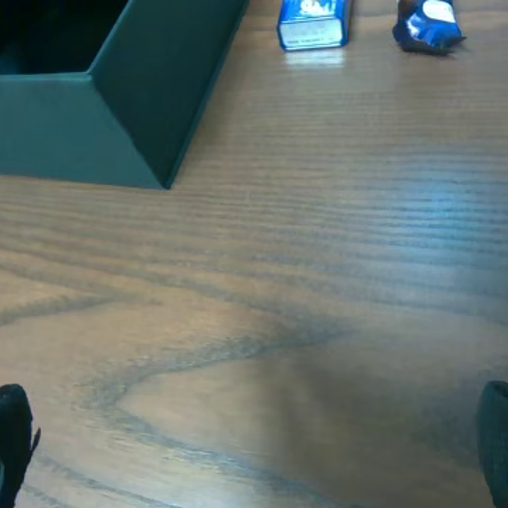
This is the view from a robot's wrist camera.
1. To bring the blue cookie packet located at (x=425, y=33) and the gripper together by moving only the gripper, which way should it go in the camera view: right or left?
right
2. Which side edge of the frame is the blue cookie packet located at (x=425, y=33) farthest from: right or left?
left
